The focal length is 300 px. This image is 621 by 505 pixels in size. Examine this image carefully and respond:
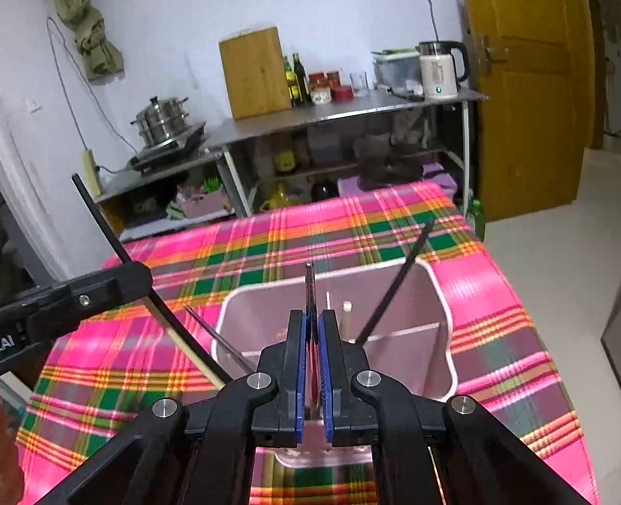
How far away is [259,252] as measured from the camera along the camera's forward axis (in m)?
0.501

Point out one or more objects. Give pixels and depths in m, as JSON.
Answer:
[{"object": "white holder", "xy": [438, 287], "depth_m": 0.180}]

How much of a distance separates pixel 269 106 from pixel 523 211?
1513mm

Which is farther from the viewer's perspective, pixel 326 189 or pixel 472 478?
pixel 326 189

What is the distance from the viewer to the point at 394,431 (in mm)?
60

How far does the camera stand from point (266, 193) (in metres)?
1.599

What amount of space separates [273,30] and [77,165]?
3.754 ft

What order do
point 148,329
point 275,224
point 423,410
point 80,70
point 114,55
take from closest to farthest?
point 423,410 < point 148,329 < point 275,224 < point 80,70 < point 114,55

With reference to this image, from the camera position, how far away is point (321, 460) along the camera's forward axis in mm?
221

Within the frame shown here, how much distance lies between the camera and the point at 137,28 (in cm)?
111.1

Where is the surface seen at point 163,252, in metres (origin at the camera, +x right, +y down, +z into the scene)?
(-0.308, 0.001, 0.585)

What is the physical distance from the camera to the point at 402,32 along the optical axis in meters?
1.199

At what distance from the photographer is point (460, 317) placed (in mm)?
307

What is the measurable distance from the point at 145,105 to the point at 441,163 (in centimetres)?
165.7

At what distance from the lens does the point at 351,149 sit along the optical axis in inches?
58.50

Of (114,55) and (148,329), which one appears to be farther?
(114,55)

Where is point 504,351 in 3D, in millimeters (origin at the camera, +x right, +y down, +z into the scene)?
(200, 103, 257)

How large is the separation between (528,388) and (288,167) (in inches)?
57.30
